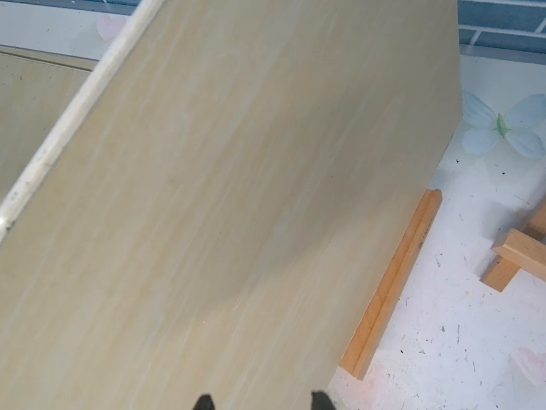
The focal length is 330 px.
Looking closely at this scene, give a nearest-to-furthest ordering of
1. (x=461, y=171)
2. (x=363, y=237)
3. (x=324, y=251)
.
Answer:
1. (x=324, y=251)
2. (x=363, y=237)
3. (x=461, y=171)

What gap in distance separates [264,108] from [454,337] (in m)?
0.34

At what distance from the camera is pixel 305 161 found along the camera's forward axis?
178 mm

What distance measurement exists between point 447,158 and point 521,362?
219 mm

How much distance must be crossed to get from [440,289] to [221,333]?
30.0cm

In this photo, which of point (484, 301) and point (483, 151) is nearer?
point (484, 301)

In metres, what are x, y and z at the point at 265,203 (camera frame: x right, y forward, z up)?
(-0.004, 0.165, 0.000)

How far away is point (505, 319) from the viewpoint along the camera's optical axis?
1.191 ft

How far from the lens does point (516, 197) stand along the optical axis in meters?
0.40

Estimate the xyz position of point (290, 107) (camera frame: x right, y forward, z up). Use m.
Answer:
(0.008, 0.156, 0.041)

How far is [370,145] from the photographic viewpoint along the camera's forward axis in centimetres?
22.7

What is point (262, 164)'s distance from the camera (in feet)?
0.51

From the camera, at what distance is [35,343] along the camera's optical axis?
3.88 inches

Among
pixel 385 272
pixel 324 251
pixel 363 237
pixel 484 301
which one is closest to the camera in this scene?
pixel 324 251

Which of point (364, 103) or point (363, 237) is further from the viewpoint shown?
point (363, 237)

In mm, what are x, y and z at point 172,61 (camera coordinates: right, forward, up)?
(-33, 108, 43)

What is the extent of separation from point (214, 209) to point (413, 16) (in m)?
0.17

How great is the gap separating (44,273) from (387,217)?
259 mm

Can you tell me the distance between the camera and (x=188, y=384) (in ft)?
0.53

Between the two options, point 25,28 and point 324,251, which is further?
point 25,28

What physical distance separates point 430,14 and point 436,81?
0.06 m

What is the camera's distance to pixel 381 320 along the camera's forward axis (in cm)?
31.8

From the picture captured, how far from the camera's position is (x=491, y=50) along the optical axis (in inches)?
18.17
